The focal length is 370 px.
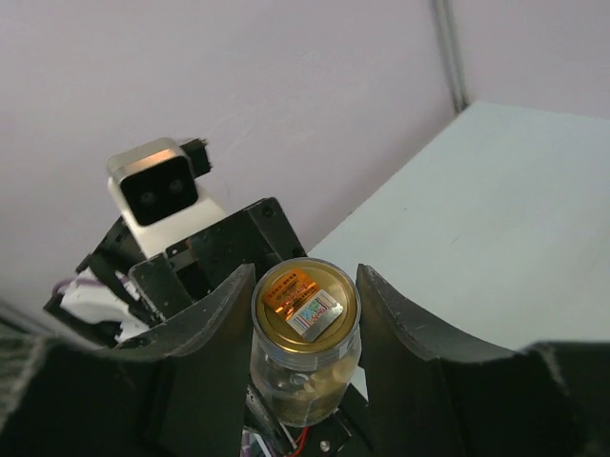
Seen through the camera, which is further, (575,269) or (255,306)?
(575,269)

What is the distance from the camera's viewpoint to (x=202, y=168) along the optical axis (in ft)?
0.805

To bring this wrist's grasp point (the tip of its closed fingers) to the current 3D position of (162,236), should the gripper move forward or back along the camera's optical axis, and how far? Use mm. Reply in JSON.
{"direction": "forward", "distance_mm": 84}

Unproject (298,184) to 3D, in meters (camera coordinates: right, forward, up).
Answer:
(-0.022, 0.797, 0.099)

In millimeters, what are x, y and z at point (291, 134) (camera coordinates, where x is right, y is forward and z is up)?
(-36, 745, 192)

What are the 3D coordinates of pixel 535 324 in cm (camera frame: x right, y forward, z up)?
(31.7, 51.8, -13.1)

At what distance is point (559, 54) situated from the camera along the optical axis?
0.698m

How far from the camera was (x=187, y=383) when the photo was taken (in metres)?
0.065

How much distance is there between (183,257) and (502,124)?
2.678 ft

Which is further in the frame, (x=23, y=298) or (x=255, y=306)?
(x=23, y=298)

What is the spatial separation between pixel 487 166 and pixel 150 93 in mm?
645

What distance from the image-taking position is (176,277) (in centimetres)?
21.1

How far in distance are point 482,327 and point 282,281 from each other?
50.6cm

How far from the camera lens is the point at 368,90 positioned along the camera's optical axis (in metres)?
0.806

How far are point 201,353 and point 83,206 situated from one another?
2.057 feet

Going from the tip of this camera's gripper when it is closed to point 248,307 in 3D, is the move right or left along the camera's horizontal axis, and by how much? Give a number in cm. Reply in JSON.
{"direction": "left", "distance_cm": 1.9}

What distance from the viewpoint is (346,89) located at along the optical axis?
775mm

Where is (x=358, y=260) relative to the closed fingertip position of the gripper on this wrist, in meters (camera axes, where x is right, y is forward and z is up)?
(0.100, 0.597, -0.042)

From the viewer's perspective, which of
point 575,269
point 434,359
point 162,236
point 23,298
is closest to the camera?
point 434,359

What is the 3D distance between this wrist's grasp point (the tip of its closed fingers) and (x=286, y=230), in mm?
90

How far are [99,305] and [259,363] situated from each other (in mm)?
367

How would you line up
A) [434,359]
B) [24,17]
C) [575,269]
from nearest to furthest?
[434,359] → [24,17] → [575,269]

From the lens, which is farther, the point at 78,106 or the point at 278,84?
the point at 278,84

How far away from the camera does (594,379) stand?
32 mm

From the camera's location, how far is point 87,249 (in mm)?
620

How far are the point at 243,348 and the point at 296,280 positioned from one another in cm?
3.3

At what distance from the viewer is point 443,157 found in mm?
832
